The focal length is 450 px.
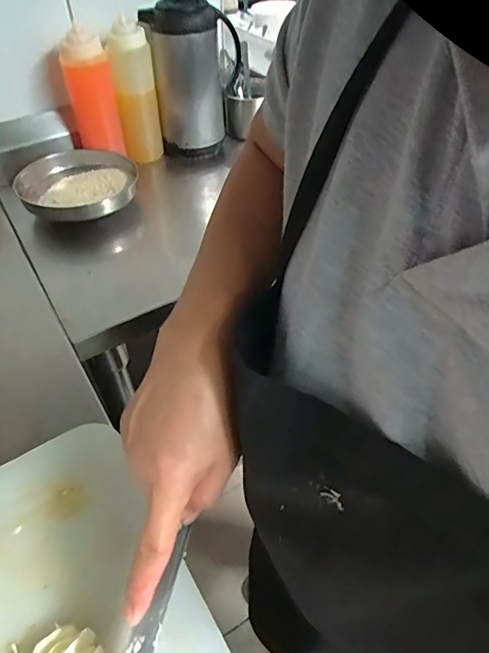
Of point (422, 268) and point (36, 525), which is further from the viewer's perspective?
point (36, 525)

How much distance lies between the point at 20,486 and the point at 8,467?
26 millimetres

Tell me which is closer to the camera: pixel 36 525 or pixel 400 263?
pixel 400 263

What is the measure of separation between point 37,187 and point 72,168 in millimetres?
84

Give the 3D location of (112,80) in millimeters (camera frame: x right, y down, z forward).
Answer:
(-240, -445, 823)

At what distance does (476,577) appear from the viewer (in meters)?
0.18

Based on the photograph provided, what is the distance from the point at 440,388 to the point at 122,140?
0.88 meters

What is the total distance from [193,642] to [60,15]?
1.06 metres

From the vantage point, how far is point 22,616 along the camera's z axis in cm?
34.0

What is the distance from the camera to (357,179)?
0.695 ft

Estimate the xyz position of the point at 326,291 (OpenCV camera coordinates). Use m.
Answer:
(0.043, -0.018, 0.240)

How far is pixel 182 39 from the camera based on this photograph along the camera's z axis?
77.9cm

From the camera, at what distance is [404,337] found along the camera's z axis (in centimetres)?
20.8

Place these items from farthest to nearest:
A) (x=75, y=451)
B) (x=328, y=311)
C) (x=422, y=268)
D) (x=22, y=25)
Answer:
(x=22, y=25), (x=75, y=451), (x=328, y=311), (x=422, y=268)

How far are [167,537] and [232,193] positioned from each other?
10.31 inches

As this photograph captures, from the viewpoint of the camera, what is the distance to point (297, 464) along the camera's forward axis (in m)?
0.25

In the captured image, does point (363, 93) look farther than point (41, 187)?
No

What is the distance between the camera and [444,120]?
0.17 meters

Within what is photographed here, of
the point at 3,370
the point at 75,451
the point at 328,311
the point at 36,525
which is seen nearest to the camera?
the point at 328,311

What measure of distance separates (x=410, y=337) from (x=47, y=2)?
0.98 metres

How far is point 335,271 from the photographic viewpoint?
23.3cm

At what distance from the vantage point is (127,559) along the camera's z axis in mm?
374

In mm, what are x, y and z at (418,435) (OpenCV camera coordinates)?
(82, 52, 215)
